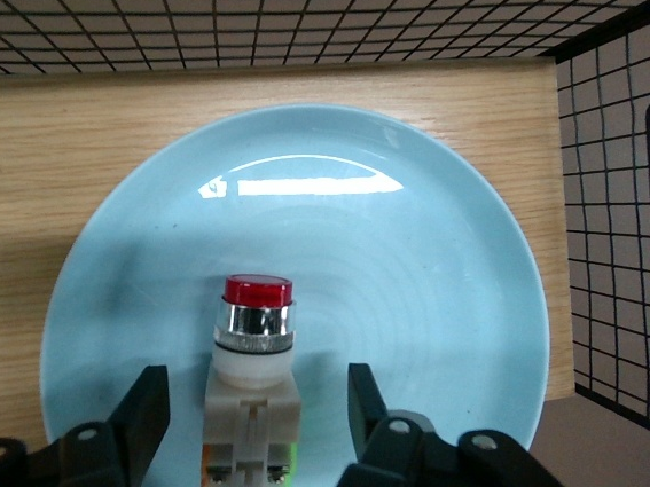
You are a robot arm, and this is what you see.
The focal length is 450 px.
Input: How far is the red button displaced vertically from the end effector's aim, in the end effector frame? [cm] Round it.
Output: up: 4
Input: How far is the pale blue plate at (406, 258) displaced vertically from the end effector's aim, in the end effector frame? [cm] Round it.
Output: up: 4
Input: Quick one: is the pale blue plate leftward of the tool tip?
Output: No.
